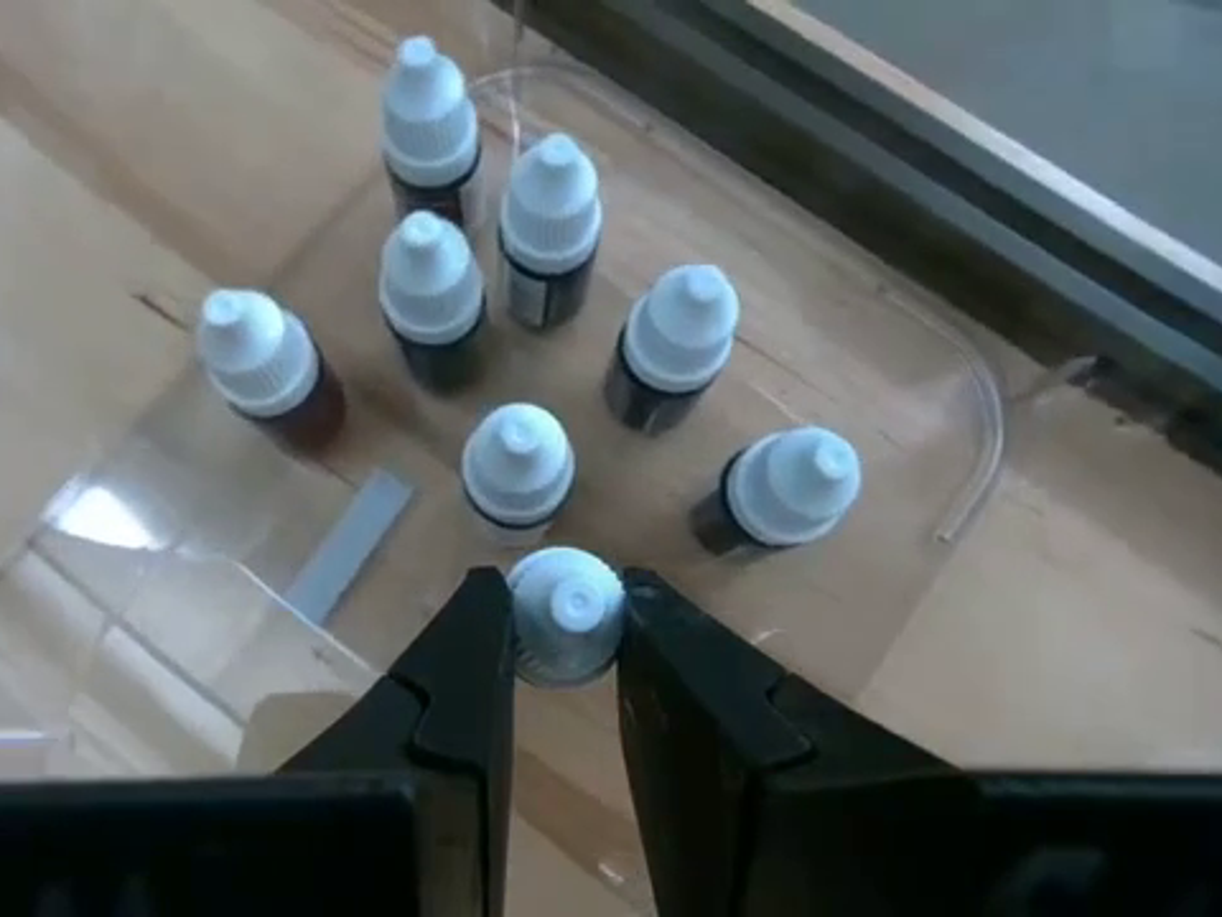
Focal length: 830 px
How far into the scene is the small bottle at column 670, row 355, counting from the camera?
137 mm
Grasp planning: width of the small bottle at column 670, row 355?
17 mm
